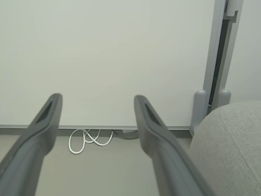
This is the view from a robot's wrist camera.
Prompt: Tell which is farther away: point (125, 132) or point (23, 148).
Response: point (125, 132)

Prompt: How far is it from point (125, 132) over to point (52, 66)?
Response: about 44 centimetres

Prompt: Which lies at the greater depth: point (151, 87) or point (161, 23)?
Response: point (151, 87)

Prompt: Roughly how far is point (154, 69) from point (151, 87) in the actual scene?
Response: about 7 centimetres

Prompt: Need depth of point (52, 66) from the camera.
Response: about 65 centimetres

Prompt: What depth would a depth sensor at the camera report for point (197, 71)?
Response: about 66 centimetres

